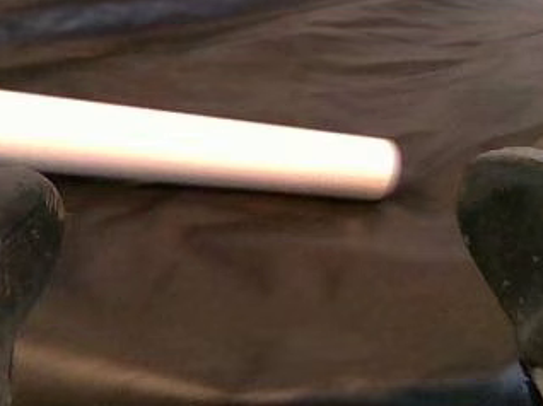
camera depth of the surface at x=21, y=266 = 82 millimetres.
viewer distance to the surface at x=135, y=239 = 223 millimetres.
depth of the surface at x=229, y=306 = 201 millimetres.
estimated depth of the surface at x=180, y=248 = 223 millimetres.
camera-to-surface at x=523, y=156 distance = 91 millimetres.
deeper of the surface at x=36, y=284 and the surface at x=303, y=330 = The surface at x=303, y=330.
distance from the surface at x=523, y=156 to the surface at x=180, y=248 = 147 millimetres.
